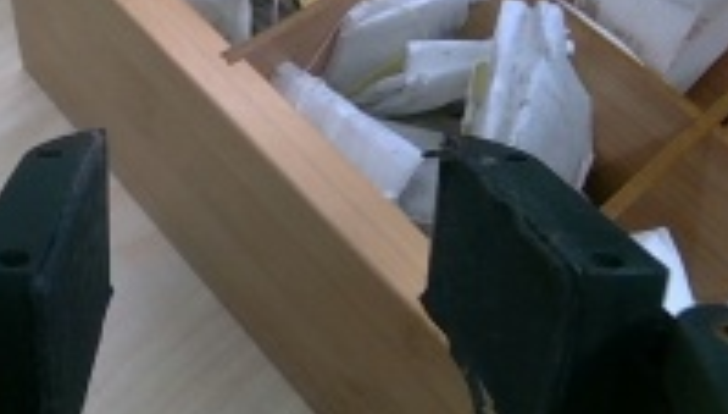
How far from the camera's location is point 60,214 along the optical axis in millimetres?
79

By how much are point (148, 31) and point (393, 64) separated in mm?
62

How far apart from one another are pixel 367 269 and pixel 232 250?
0.052m

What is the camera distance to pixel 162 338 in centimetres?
20.4

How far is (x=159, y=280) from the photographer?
211 mm

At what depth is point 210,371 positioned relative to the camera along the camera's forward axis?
7.98 inches

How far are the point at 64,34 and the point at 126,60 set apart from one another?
0.034 metres

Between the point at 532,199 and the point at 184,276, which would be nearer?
the point at 532,199

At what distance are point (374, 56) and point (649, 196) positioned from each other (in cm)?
6.9

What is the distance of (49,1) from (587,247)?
15.7 centimetres

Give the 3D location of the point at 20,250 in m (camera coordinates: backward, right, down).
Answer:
(-0.072, -0.033, 0.004)

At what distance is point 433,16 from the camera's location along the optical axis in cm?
19.0

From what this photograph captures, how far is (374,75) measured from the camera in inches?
7.63

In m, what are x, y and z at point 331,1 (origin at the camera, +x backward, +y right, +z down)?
(-0.173, -0.007, -0.045)

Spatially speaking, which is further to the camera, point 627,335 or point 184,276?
point 184,276

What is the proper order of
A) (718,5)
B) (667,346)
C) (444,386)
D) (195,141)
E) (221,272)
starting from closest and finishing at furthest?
(667,346)
(444,386)
(195,141)
(221,272)
(718,5)

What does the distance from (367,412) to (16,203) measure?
114 mm

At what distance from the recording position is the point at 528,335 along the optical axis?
85 millimetres

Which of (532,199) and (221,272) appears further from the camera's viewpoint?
(221,272)

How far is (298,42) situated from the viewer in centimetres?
17.2

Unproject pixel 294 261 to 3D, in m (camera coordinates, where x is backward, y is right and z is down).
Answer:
(-0.166, -0.015, 0.011)

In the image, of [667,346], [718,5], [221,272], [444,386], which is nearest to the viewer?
[667,346]

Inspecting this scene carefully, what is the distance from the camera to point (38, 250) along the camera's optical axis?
0.072m
